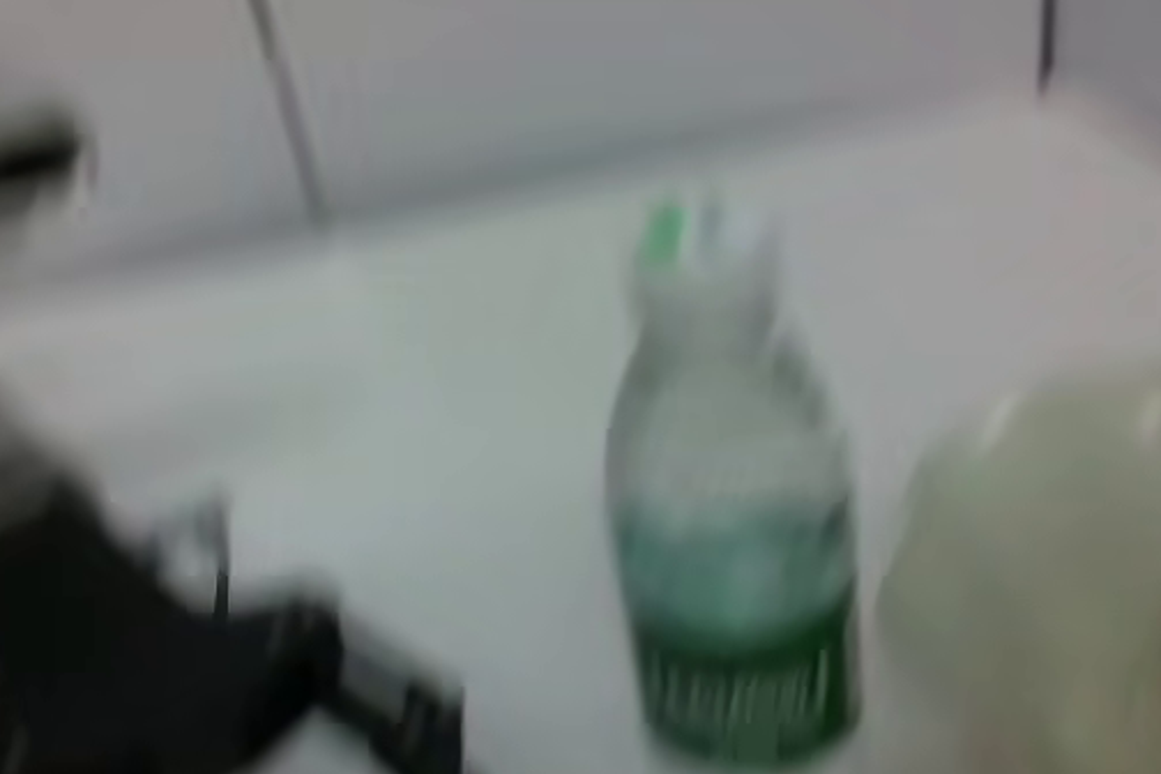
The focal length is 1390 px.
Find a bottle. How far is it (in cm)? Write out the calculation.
Pixel: (729, 454)
Opposite edges: (611, 517), (848, 503)
Size in the image = √((848 − 611)² + (517 − 503)²) = 237 px
Real size ≈ 5.4 cm
Distance = focal length × real size ÷ size in the image = 1390 × 5.4 ÷ 237 = 31.7 cm
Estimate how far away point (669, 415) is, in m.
0.30
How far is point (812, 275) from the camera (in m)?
0.65
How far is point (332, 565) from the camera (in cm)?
52.1
